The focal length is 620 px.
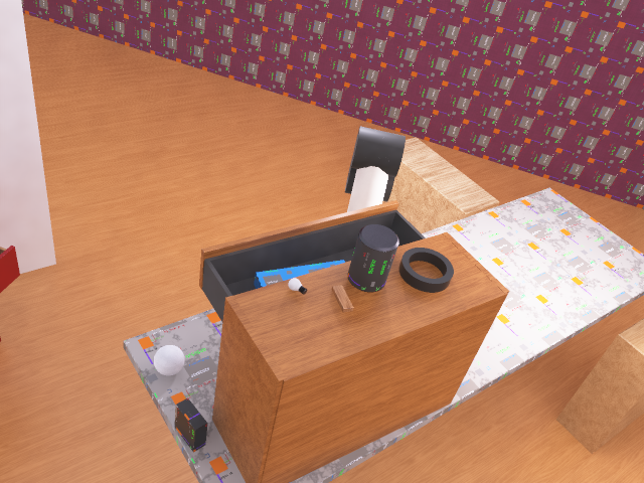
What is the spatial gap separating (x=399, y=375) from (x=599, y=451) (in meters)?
1.470

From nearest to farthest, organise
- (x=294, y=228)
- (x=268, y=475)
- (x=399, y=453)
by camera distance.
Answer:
(x=268, y=475) < (x=294, y=228) < (x=399, y=453)

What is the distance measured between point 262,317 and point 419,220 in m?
1.930

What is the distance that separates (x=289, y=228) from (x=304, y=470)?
48.7cm

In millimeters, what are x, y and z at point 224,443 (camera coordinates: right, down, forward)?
(-200, 416, 1270)

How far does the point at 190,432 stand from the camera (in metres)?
1.215

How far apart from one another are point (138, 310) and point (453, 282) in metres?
1.528

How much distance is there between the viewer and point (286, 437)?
42.93 inches

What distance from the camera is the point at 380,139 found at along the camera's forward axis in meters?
1.513

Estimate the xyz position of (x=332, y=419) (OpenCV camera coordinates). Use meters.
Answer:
(0.020, 0.331, 1.147)

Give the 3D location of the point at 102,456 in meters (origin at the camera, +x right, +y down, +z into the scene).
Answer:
(-0.682, 0.667, 1.911)

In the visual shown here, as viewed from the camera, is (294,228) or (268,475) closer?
(268,475)

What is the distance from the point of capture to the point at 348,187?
160.5 cm

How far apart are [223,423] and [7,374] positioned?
119.1cm

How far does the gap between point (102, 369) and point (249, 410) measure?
123.3 cm

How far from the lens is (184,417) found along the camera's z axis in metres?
1.213

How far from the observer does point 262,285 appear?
4.029ft

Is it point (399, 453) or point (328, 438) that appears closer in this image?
point (328, 438)

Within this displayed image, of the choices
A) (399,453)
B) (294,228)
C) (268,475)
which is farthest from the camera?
(399,453)

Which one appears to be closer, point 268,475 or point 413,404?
point 268,475

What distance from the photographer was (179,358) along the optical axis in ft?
4.412

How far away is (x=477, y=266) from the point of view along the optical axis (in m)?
1.265

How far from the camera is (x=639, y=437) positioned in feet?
7.687
